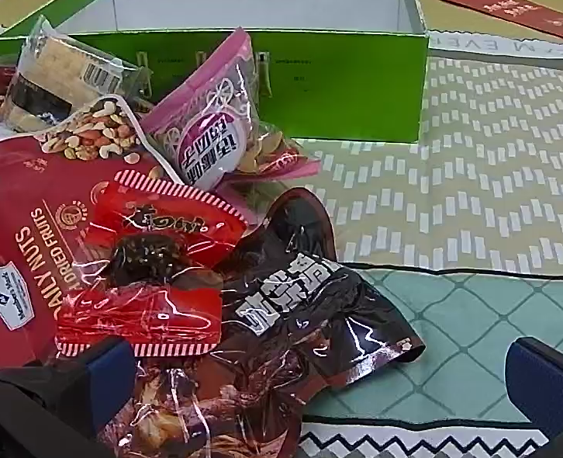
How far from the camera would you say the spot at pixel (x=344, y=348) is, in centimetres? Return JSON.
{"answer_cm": 20.0}
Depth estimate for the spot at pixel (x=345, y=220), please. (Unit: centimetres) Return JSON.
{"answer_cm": 28.3}
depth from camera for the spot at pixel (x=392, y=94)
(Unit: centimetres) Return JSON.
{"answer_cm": 32.2}
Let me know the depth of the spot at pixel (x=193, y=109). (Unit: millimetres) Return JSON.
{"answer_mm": 284}
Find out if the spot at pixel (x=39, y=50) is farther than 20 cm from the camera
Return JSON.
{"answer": true}
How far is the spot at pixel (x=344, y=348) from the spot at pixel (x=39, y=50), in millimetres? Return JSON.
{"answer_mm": 243}
